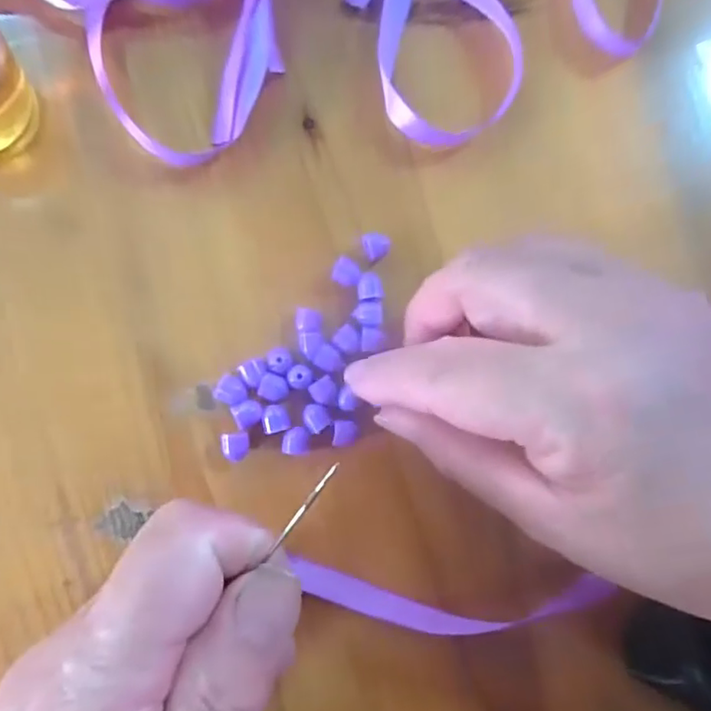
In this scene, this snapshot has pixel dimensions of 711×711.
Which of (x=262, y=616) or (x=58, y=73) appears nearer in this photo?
(x=262, y=616)

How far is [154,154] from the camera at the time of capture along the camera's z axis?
19.2 cm

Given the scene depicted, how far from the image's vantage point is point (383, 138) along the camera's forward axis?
0.670 feet

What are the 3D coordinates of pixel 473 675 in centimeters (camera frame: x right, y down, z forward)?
(3.8, 10.4, 19.1)

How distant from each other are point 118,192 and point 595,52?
0.175 m

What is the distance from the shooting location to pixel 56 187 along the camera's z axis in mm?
189

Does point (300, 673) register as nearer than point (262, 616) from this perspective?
No

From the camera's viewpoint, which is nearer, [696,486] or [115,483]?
[696,486]

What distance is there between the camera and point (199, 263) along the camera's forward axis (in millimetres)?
191

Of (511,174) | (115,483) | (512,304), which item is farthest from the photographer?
(511,174)

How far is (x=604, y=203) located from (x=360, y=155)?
88 mm

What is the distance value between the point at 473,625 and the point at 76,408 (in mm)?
143

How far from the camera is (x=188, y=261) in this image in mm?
191

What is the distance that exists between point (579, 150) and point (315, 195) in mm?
97

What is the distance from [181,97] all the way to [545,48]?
0.130 m

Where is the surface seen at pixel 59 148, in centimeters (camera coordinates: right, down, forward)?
(-9.7, -6.8, 19.1)

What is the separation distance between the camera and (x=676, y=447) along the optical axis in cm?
12.5

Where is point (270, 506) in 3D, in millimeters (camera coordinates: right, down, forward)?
(-27, 48, 186)

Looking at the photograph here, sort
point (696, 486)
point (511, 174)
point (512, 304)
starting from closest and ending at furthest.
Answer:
1. point (696, 486)
2. point (512, 304)
3. point (511, 174)

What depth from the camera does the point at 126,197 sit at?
19.2 cm

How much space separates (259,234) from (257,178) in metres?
0.019

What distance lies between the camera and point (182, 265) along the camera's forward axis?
190 mm

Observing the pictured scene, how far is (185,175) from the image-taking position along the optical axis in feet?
0.638
